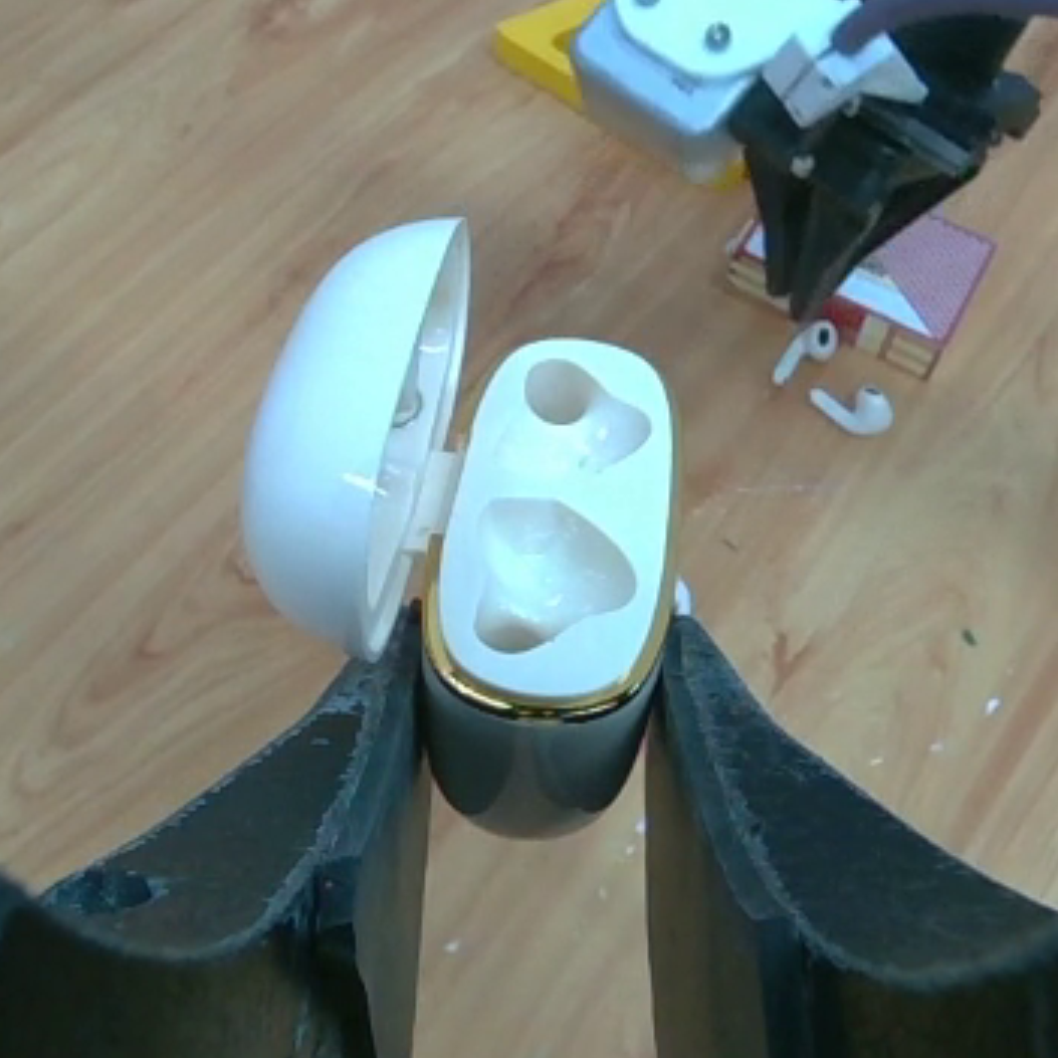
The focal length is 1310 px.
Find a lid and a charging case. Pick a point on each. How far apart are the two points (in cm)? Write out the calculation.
Lid: pixel (351, 471), depth: about 10.5 cm
Charging case: pixel (519, 519), depth: about 12.5 cm
Difference in the image plane: about 1.4 cm
Depth difference = 12.5 - 10.5 = 2.0 cm
Straight-line distance = sqrt(difference in the image plane^2 + depth difference^2) = sqrt(1.4^2 + 2.0^2) = 2.4 cm
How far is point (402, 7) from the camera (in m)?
0.607
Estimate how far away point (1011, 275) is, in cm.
54.3
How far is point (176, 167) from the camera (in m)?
0.543
